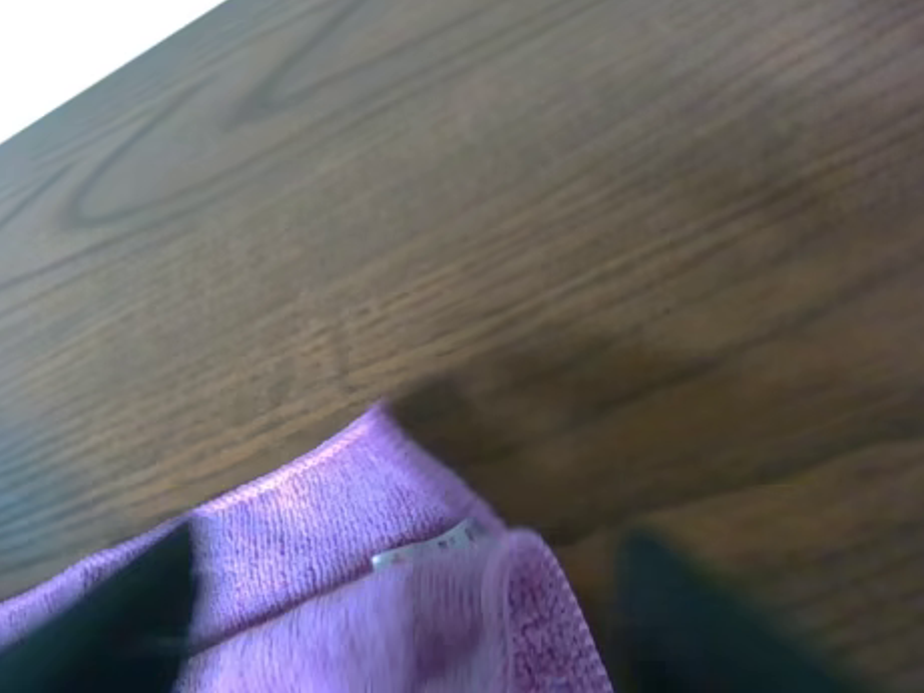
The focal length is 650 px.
What's the sideways direction that gets the gripper clear of the purple cloth at x=455, y=621?
Answer: left
Would the fingertips overshoot the level of the purple cloth at x=455, y=621 were the gripper moved 20 millimetres forward along its axis? Yes or no?
Answer: no
What lateral direction should the gripper take to approach the small white tag at x=468, y=531?
Answer: right
After a forward step of 30 millimetres, would the gripper's fingertips sit beyond the small white tag at x=468, y=531? Yes or no?
Answer: no
Retreating from the purple cloth at x=455, y=621: gripper down or up in the image?
Answer: up
